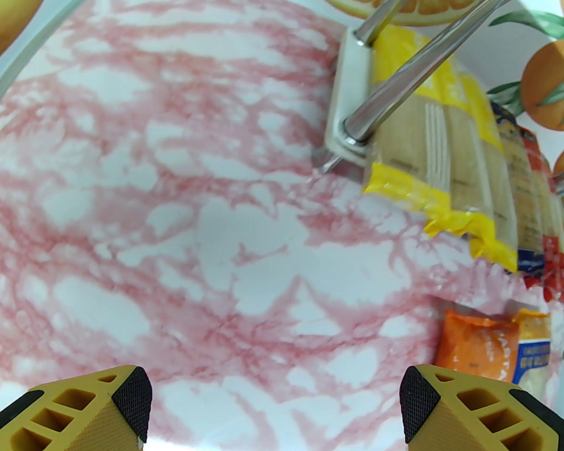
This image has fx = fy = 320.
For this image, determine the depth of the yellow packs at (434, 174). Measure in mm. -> about 247mm
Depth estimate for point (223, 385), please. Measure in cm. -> about 23.2cm
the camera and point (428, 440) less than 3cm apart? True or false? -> false
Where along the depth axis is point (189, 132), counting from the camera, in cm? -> about 28.5cm
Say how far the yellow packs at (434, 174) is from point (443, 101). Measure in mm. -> about 111mm
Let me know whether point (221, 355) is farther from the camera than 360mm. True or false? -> false
